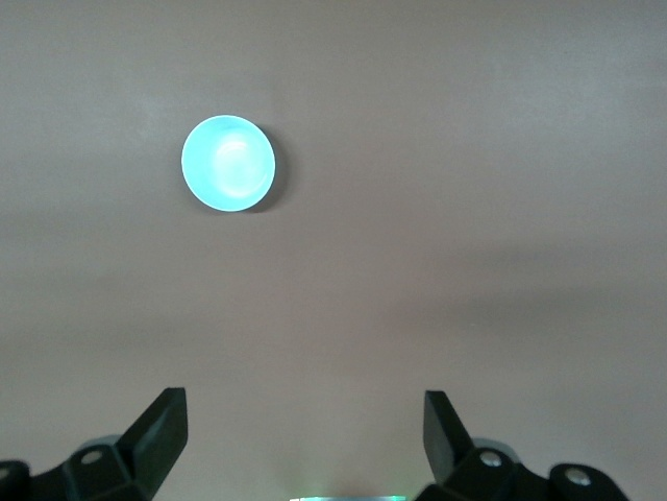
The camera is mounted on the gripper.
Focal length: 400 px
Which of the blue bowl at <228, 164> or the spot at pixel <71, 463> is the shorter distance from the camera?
The spot at pixel <71, 463>.
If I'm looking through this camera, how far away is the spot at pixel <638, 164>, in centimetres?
Looks like 54.3 cm.
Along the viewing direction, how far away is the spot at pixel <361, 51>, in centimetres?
It's 51.9 cm away.
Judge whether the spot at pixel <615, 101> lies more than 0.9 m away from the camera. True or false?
false
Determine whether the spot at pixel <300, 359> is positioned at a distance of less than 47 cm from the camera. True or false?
false
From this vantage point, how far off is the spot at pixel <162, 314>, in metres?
0.601 m.
